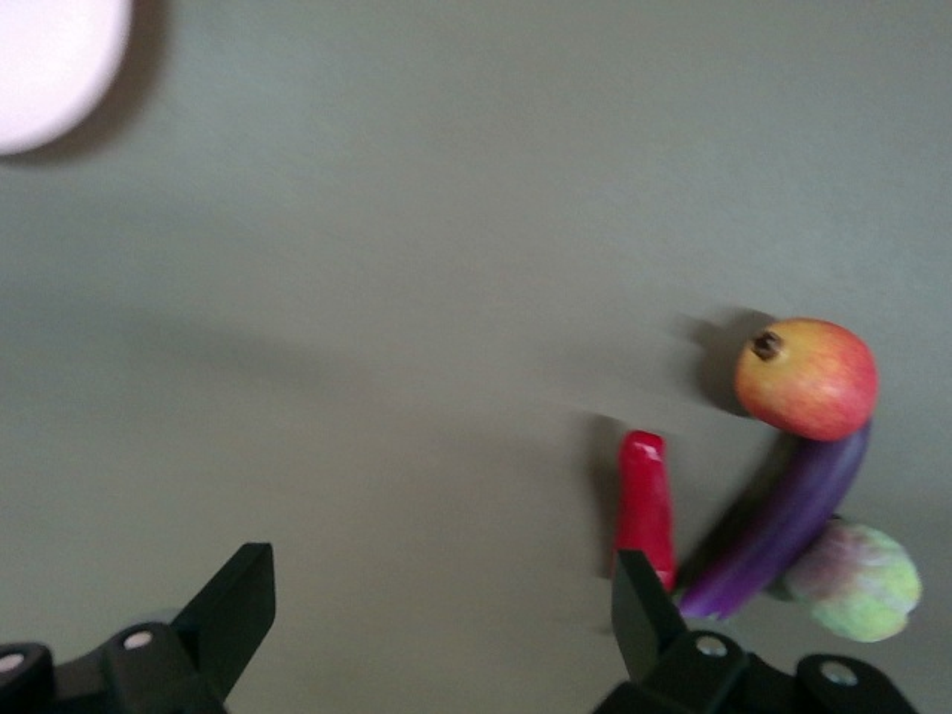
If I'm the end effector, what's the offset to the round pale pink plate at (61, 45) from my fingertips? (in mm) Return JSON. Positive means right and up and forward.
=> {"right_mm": -235, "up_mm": 232, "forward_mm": 191}
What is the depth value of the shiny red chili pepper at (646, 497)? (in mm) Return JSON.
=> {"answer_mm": 367}
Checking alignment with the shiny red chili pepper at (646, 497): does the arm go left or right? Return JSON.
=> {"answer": "right"}
